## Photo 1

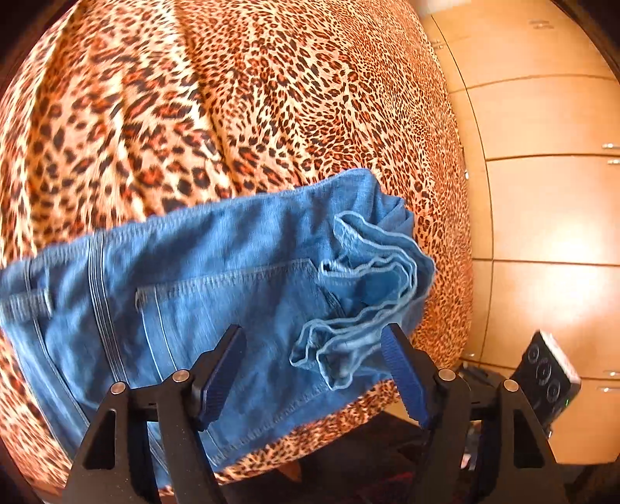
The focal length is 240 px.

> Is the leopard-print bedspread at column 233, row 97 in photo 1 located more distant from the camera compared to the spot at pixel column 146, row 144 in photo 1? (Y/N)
Y
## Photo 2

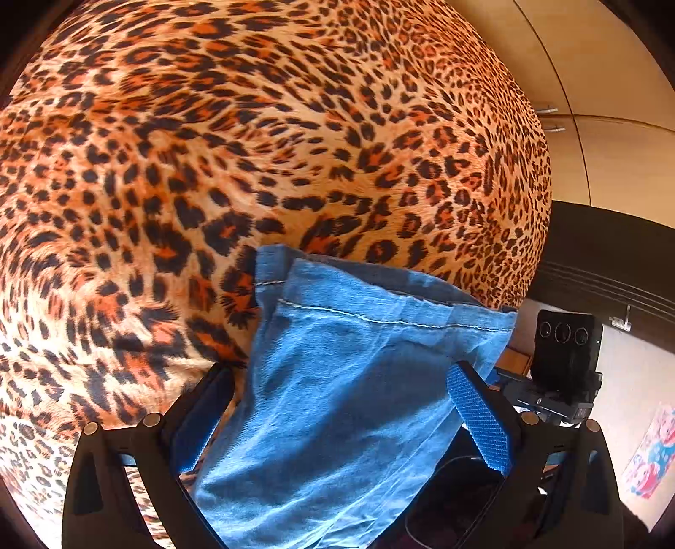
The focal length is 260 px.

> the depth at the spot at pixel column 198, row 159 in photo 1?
204 mm
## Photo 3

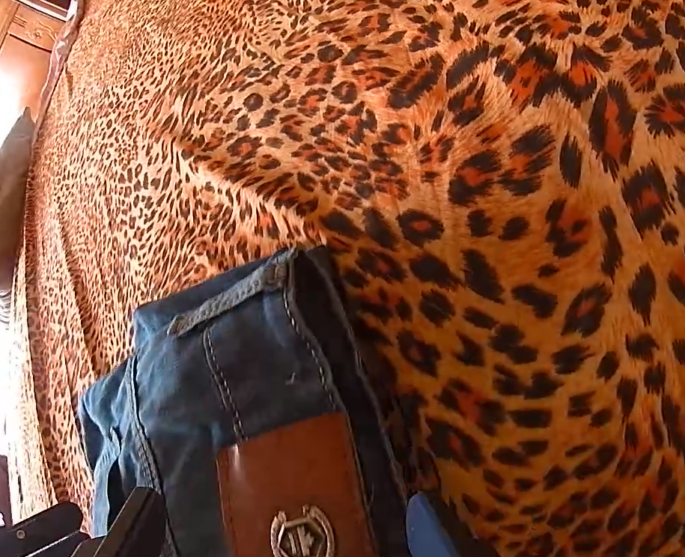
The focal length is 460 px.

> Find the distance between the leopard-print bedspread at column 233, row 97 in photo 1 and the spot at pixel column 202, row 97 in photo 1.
39 mm
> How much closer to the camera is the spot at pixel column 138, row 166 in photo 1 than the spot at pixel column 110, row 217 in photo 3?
247 mm
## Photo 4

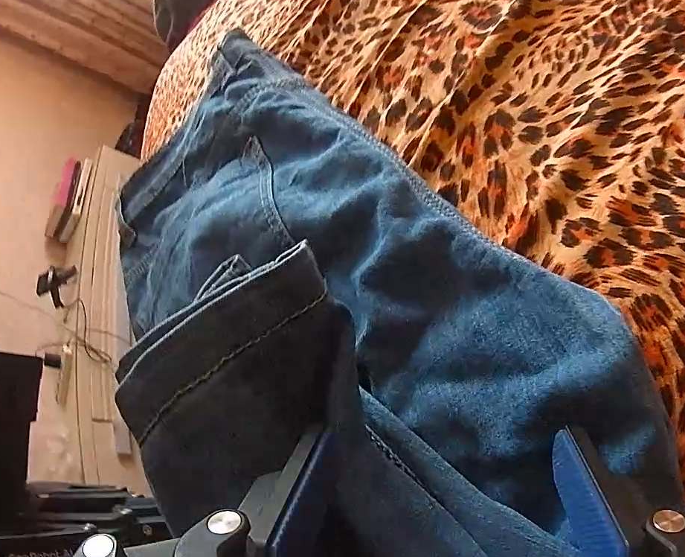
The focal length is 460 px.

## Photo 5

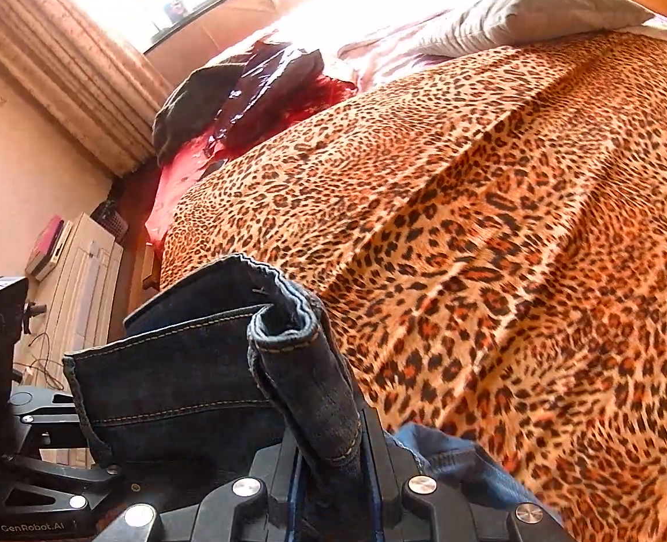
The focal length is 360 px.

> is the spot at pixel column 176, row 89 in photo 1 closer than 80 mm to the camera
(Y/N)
N
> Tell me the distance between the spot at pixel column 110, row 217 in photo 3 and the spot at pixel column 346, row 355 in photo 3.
355 mm
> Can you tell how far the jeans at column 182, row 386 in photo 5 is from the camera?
126 mm
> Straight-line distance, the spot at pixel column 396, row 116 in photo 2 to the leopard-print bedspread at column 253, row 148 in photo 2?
115 mm
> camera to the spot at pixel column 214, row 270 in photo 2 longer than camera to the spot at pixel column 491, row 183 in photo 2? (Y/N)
N
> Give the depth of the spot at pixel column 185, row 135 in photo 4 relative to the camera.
312 mm
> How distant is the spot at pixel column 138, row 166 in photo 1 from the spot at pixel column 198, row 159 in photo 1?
62 mm
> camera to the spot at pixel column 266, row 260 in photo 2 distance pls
141 mm
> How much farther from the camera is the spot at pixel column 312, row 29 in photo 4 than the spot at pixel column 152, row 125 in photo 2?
197 mm
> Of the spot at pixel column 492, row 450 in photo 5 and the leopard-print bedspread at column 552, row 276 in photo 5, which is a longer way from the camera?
the leopard-print bedspread at column 552, row 276 in photo 5
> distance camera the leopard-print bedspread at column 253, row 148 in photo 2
125 mm
